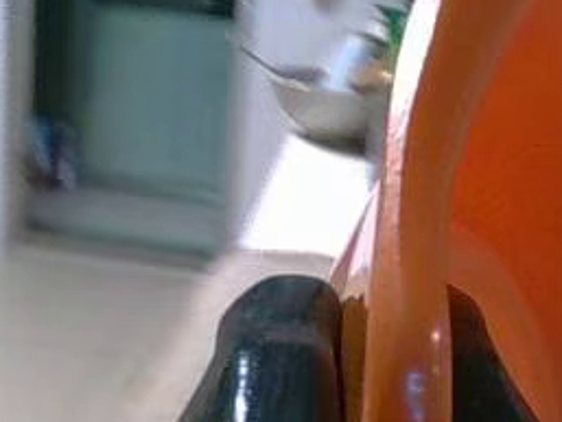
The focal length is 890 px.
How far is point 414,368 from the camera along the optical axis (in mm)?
64

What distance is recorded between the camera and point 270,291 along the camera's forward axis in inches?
3.48

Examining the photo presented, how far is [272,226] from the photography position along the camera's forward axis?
69.3 centimetres

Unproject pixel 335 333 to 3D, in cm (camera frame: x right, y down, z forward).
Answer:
(0.5, 1.1, 8.3)

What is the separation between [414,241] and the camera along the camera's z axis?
0.225 feet

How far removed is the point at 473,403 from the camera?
0.224 ft

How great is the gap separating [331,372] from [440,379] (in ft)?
0.04

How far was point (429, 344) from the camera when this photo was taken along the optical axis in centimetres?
6.5

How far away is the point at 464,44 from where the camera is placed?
0.253 ft

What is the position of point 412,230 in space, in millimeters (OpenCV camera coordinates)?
(10, 2, 69)

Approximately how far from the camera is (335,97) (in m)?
0.95

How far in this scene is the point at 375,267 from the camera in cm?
6.9

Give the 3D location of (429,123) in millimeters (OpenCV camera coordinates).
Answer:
(12, -7, 73)
